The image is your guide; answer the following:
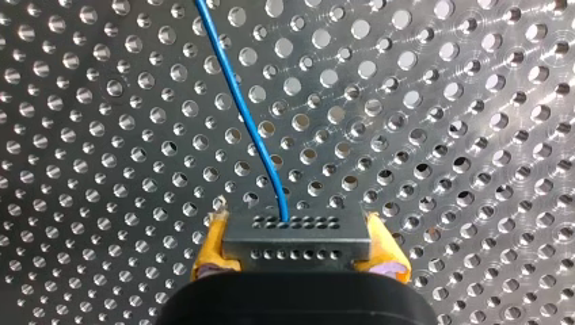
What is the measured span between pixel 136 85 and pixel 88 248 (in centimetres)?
11.9

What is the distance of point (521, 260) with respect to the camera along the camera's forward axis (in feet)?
0.77

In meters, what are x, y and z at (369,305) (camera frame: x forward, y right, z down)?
(0.074, 0.014, 0.024)

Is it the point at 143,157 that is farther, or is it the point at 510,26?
the point at 143,157

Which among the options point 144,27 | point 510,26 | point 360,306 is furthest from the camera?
point 144,27

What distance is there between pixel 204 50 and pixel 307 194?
0.322 feet

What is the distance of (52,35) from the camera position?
228 mm

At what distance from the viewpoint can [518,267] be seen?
0.779ft

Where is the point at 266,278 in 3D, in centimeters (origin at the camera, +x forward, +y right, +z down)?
(7.9, -0.4, 2.0)

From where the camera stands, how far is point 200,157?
0.24 metres

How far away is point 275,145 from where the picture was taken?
23.2 centimetres

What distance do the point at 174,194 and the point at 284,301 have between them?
0.624 ft

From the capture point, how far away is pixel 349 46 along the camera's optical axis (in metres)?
0.21

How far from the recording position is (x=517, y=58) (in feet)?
0.66

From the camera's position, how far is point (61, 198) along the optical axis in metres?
0.26

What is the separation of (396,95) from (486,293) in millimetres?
132

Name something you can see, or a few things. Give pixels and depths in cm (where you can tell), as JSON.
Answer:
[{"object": "thin blue cable", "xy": [247, 122]}, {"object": "grey connector", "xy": [296, 234], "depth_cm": 11.2}]

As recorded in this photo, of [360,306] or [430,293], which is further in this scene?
[430,293]
